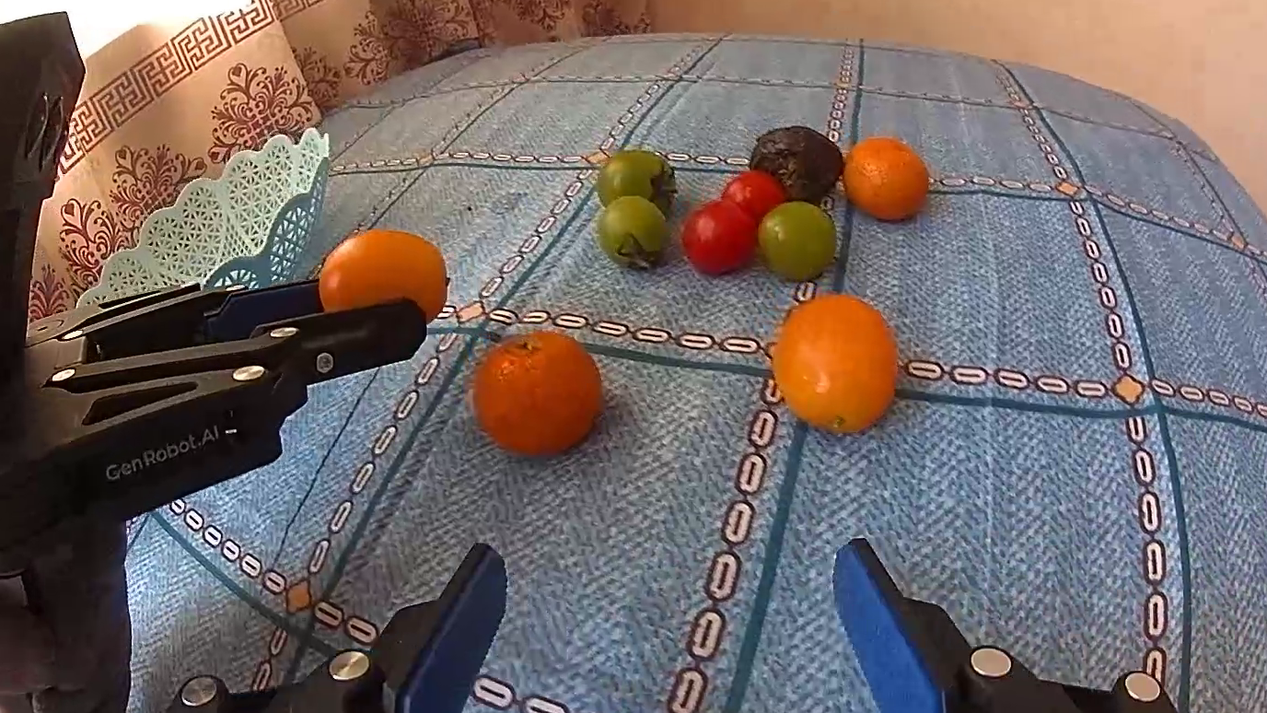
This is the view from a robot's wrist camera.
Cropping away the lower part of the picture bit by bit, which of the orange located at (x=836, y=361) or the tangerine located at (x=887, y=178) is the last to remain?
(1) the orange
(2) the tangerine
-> (2)
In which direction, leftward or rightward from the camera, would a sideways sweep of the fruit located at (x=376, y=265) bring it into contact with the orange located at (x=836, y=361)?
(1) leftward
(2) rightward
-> (2)
